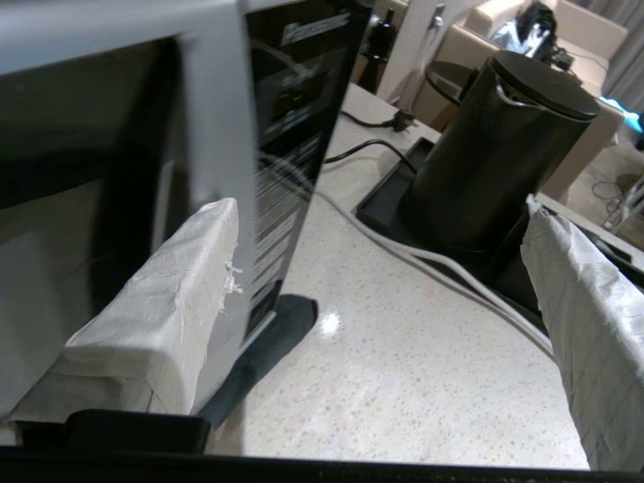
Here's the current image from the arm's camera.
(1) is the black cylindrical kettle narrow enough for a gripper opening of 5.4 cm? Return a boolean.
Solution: False
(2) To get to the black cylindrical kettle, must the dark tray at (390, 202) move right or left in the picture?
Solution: right
